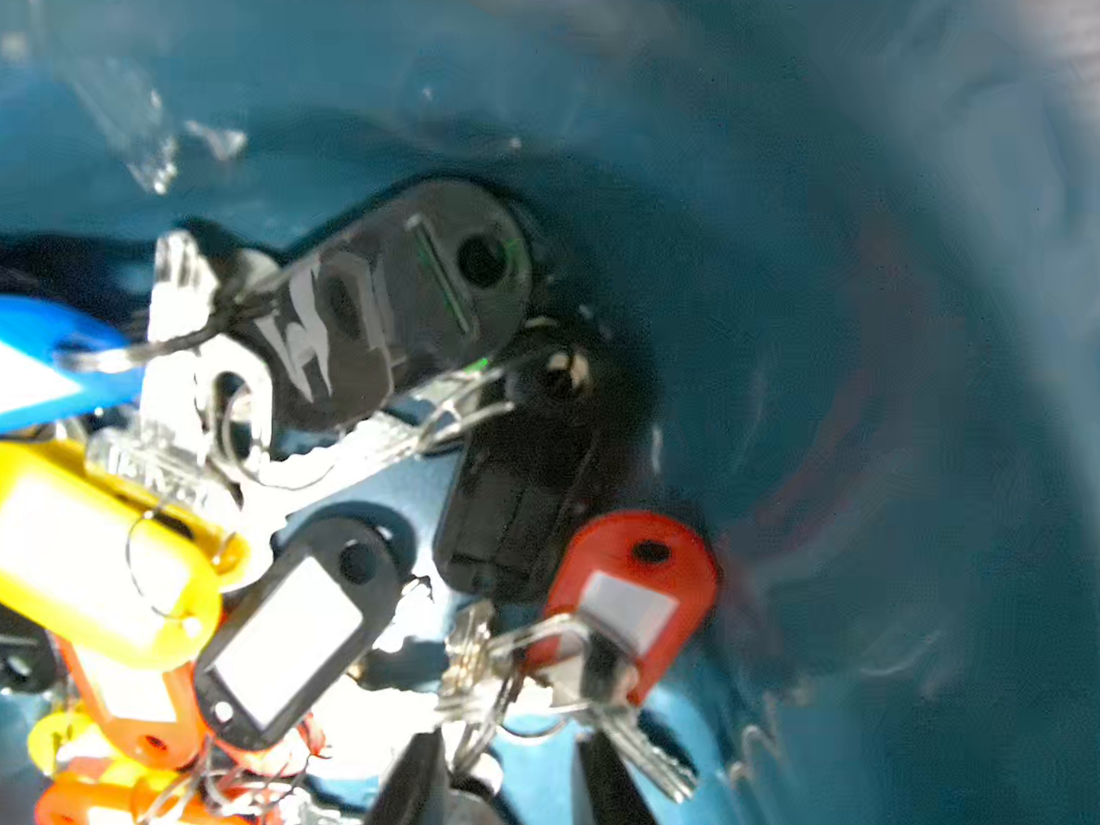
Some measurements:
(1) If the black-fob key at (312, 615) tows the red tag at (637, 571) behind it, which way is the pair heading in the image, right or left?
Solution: left
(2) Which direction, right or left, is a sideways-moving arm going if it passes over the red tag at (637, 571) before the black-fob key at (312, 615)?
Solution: left
